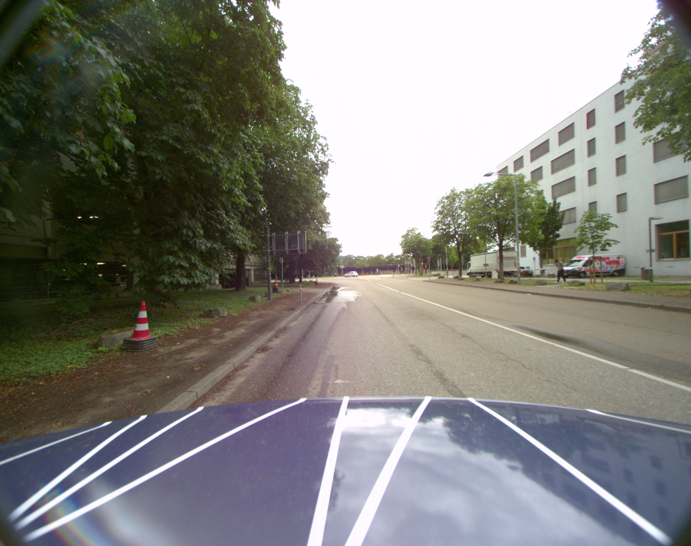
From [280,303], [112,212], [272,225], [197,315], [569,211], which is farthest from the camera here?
[569,211]

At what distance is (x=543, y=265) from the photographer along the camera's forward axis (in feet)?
105

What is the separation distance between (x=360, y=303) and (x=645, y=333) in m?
10.3

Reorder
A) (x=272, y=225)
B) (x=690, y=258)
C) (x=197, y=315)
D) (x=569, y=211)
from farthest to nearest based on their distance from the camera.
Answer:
(x=569, y=211)
(x=690, y=258)
(x=272, y=225)
(x=197, y=315)

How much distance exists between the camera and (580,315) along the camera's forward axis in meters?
8.11

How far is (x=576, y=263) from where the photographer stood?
27.4 metres

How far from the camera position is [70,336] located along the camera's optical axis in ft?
18.0

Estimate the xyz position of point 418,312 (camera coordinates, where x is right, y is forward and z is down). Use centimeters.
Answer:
(296, 1003, 153)

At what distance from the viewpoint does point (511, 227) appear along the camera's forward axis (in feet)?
70.8

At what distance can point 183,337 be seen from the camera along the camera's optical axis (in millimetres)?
6333

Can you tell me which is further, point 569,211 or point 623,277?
point 569,211

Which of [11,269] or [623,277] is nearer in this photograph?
[11,269]

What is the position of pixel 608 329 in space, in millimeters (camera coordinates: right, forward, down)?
(6908, 6402, 1409)

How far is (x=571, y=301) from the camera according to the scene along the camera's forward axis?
10871mm

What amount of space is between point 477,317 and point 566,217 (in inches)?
1392

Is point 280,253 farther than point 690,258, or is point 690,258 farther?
point 690,258

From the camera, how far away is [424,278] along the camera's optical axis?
37.0 metres

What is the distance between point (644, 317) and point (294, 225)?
18.6 m

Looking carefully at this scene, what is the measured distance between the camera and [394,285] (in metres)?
28.4

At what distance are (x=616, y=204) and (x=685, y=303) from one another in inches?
1032

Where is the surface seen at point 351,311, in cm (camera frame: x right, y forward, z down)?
(19, 1082, 159)

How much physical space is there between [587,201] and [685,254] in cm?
987

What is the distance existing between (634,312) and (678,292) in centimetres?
493
